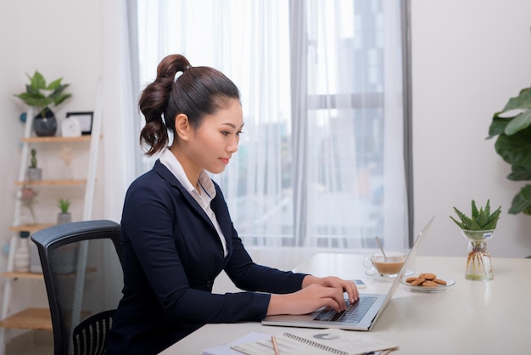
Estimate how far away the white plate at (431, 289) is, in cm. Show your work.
Edge pixels: (401, 282), (454, 284)
Real size ≈ 14.1 cm
Size in pixels = √((454 - 401)² + (284 - 282)²) = 53 px
Focal length ≈ 600 px
Distance from the camera = focal length × real size / size in pixels = 600 × 14.1 / 53 = 159.6 cm
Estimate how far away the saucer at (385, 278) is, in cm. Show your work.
Edge pixels: (365, 273), (414, 274)
Real size ≈ 14.6 cm
Size in pixels = √((414 - 365)² + (274 - 273)²) = 49 px
Distance from the camera = focal length × real size / size in pixels = 600 × 14.6 / 49 = 178.8 cm
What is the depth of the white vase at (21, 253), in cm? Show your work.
Edge pixels: (22, 237), (22, 272)
Real size ≈ 19.7 cm
Size in pixels = 272 - 237 = 35 px
Distance from the camera = focal length × real size / size in pixels = 600 × 19.7 / 35 = 337.7 cm
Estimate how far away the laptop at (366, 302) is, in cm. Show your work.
Edge pixels: (261, 322), (434, 217)
Real size ≈ 43.6 cm
Size in pixels = √((434 - 261)² + (322 - 217)²) = 202 px
Distance from the camera = focal length × real size / size in pixels = 600 × 43.6 / 202 = 129.5 cm
